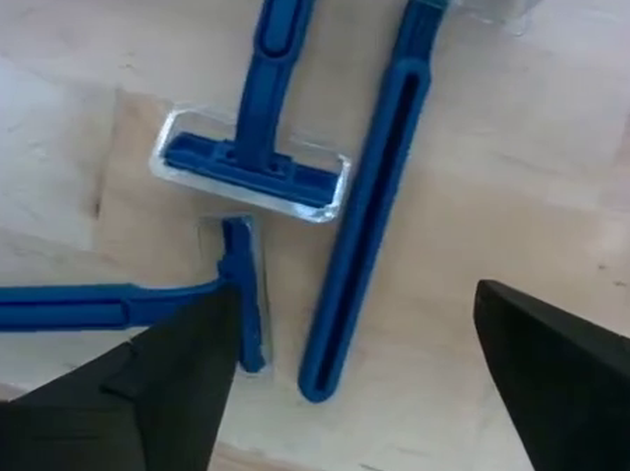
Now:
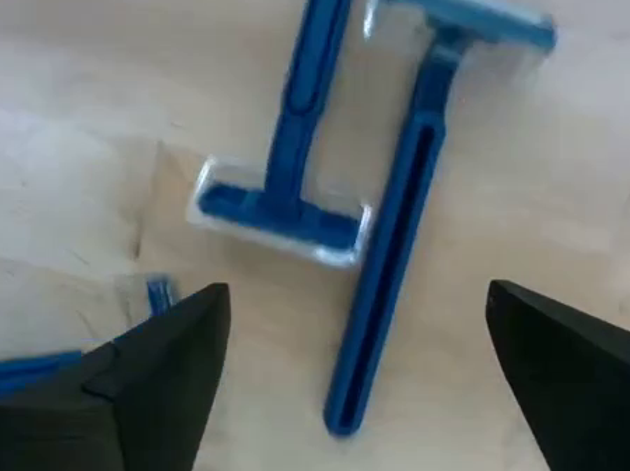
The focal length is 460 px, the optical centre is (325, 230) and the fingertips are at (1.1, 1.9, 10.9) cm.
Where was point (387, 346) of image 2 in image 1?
[364, 309]
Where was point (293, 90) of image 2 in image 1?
[266, 29]
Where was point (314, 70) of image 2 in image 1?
[290, 8]
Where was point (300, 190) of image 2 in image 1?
[274, 142]
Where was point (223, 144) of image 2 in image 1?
[187, 91]
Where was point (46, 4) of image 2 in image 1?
out of view
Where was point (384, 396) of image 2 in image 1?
[359, 358]
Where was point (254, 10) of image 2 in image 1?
out of view
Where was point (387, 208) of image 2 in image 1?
[367, 164]
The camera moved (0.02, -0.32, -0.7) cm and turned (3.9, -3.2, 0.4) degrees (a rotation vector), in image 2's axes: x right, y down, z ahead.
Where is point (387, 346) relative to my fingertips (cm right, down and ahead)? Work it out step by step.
Match in image 1: (364, 309)
Lens distortion: small
Corrected for the turn = (364, 309) rotated by (-3.9, 3.2, -0.4) degrees = (391, 342)
Shift in x = 391 - 387 = 4 px, too small to triangulate
Depth by eye ≈ 12.3 cm
Right of the camera = (x - centre x) · depth / focal length = (387 - 325) · 12.3 / 460 = 1.7 cm
Down from the camera = (y - centre y) · depth / focal length = (346 - 230) · 12.3 / 460 = 3.1 cm
From the fingertips = (right, down, depth) - fingertips = (1.7, 3.1, 12.3) - (1.1, 1.9, 10.9) = (0.6, 1.2, 1.4) cm
Between the fingers? maybe
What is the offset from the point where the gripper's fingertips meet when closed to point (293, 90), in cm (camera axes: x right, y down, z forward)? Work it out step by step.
Match in image 1: (266, 29)
Lens distortion: small
Corrected for the turn = (266, 29) rotated by (-3.9, 3.2, -0.4) degrees = (292, 67)
Shift in y = 67 - 90 = -23 px
Pixels from centre = 67 - 230 = -163 px
Depth = (focal length · move down - pixels from centre · move ahead) / shift = (460 · (-0.32) - (-163) · (-0.7)) / (-23) = (-147.2 - 114.1) / (-23) = -261.3 / (-23) = 11.4 cm
Right of the camera = (x - centre x) · depth / focal length = (293 - 325) · 11.4 / 460 = -0.8 cm
Down from the camera = (y - centre y) · depth / focal length = (90 - 230) · 11.4 / 460 = -3.5 cm
From the fingertips = (right, down, depth) - fingertips = (-0.8, -3.5, 11.4) - (1.1, 1.9, 10.9) = (-1.9, -5.4, 0.5) cm
Between the fingers? no
